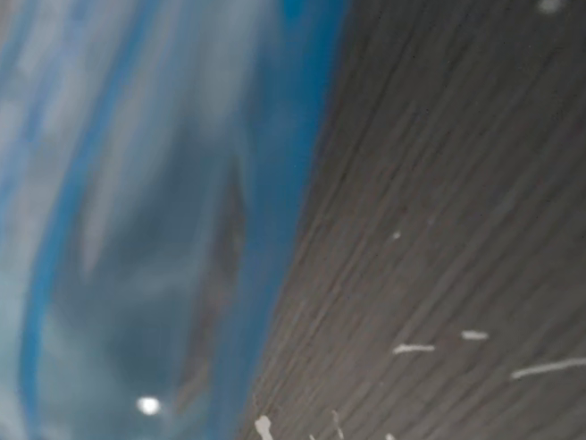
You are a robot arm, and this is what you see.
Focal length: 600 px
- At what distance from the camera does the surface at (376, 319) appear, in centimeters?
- 13.9 centimeters.
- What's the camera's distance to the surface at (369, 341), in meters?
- Close to 0.142 meters.
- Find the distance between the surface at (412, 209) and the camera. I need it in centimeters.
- Roughly 12.2 centimeters from the viewpoint.
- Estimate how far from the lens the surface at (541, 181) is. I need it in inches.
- Around 4.2 inches.
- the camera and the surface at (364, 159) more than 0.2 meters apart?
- No
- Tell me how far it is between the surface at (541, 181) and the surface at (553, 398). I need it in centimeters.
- 3.5 centimeters or so.
